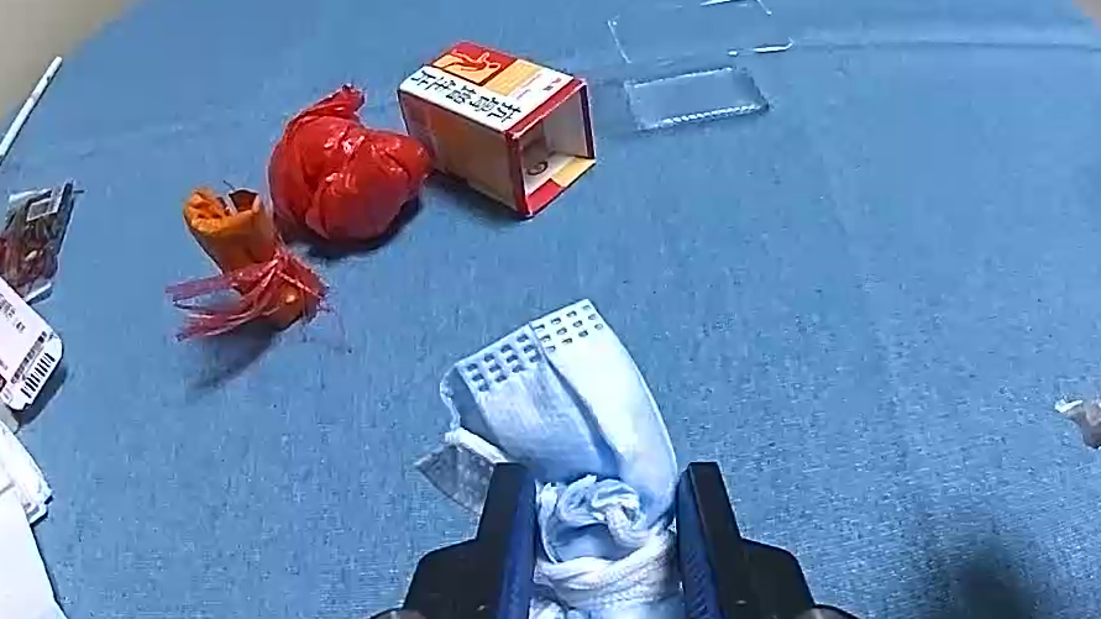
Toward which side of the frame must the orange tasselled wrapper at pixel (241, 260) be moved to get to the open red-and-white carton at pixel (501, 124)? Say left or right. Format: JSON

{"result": "right"}

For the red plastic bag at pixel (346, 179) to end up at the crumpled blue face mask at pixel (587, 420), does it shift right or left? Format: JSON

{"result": "right"}

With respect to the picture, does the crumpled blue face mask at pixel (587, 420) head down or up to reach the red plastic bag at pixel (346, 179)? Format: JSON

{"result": "up"}

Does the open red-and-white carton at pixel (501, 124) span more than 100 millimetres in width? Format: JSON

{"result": false}

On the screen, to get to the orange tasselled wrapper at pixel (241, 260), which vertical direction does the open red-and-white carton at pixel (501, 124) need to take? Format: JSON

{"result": "down"}

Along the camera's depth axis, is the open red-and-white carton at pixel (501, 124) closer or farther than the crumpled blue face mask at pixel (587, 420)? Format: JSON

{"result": "farther"}

